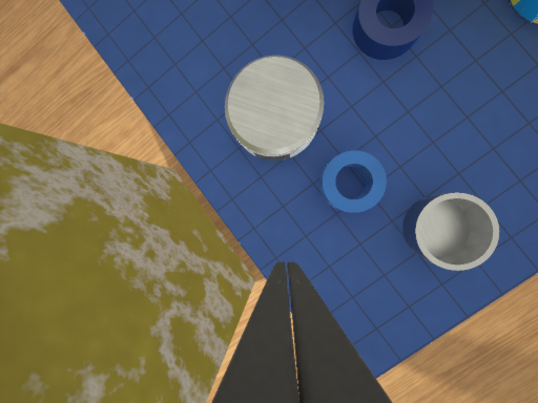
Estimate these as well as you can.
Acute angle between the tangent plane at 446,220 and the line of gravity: 90 degrees
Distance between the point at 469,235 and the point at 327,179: 0.140 m
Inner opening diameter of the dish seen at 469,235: 0.055 m
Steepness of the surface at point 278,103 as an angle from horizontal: 0 degrees
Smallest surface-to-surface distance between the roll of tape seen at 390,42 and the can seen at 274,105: 0.060 m
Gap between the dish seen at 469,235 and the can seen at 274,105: 0.111 m
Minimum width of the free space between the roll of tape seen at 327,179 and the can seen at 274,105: 0.026 m
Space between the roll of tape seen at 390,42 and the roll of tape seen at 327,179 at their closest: 0.094 m
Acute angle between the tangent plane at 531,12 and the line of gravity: 0 degrees
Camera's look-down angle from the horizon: 85 degrees
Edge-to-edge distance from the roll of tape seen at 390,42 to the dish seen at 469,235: 0.133 m
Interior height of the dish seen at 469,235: 0.021 m
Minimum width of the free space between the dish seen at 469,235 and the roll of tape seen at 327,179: 0.032 m
